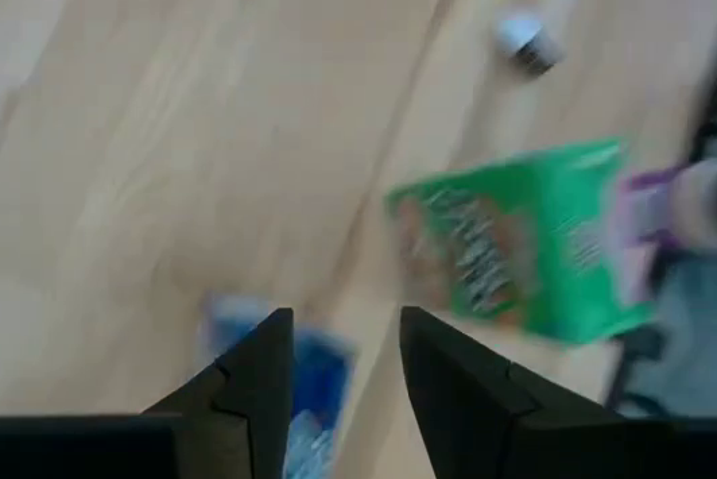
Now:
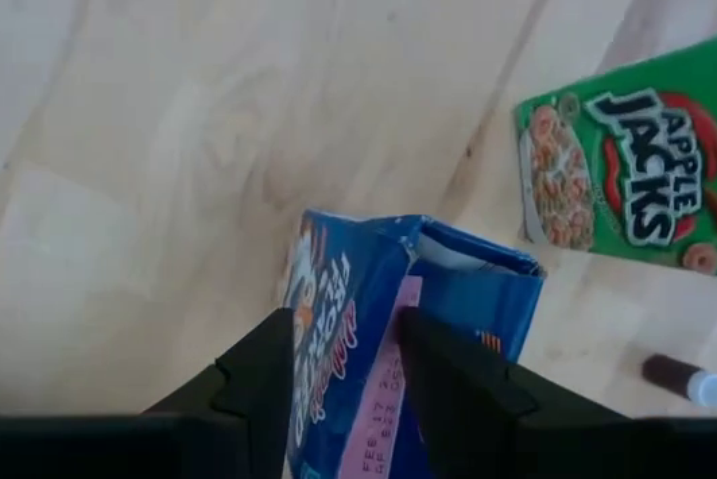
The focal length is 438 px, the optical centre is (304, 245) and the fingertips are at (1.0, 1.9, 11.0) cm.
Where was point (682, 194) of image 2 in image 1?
[492, 274]
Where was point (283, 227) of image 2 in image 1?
[191, 309]
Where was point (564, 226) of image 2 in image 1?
[427, 294]
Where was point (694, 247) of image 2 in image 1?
[504, 313]
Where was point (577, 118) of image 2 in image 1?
[425, 211]
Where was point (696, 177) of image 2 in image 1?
[496, 263]
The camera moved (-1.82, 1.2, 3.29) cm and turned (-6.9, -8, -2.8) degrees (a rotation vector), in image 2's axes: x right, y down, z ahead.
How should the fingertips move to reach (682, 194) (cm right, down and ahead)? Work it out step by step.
In image 1: (492, 274)
Lens distortion: small
With the camera's turn undone = (492, 274) rotated by (6.9, 8, 2.8) degrees = (569, 233)
Shift in x = 569 - 682 = -113 px
Pixels from centre = 569 - 304 = 265 px
Depth = (focal length * move right - pixels from centre * move ahead) / shift = (438 * (-1.82) - 265 * 3.29) / (-113) = (-797.16 - 871.85) / (-113) = -1669.01 / (-113) = 14.8 cm
Right of the camera ~ 13.0 cm
Down from the camera ~ -1.7 cm
Offset = (right, down, depth) - fingertips = (13.0, -1.7, 14.8) - (1.0, 1.9, 11.0) = (12.0, -3.6, 3.8) cm
Would the fingertips close on that exact spot? no
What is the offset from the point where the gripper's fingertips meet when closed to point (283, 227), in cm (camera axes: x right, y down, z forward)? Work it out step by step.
In image 1: (191, 309)
Lens distortion: small
With the camera's turn undone = (191, 309) rotated by (6.9, 8, 2.8) degrees = (254, 251)
Shift in x = 254 - 283 = -29 px
Pixels from centre = 254 - 304 = -50 px
Depth = (focal length * move right - pixels from centre * move ahead) / shift = (438 * (-1.82) - (-50) * 3.29) / (-29) = (-797.16 - (-164.5)) / (-29) = -632.66 / (-29) = 21.8 cm
Right of the camera = (x - centre x) * depth / focal length = (283 - 304) * 21.8 / 438 = -1.0 cm
Down from the camera = (y - centre y) * depth / focal length = (227 - 245) * 21.8 / 438 = -0.9 cm
Offset = (right, down, depth) - fingertips = (-1.0, -0.9, 21.8) - (1.0, 1.9, 11.0) = (-2.0, -2.8, 10.8) cm
Would the fingertips close on that exact spot? no
